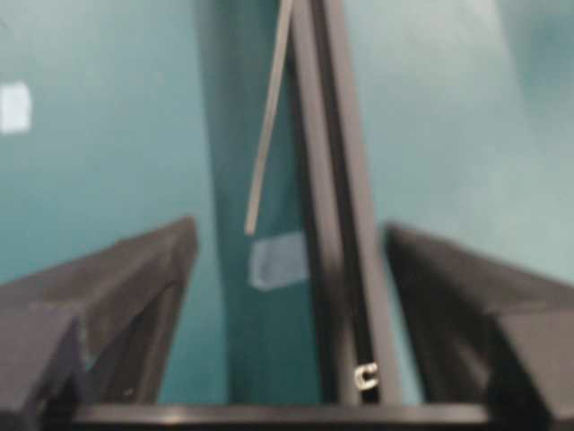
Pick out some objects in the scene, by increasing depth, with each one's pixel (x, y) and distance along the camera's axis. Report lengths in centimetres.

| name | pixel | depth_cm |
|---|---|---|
| small white clip | [366, 378] | 17.0 |
| white tape piece | [280, 261] | 20.8 |

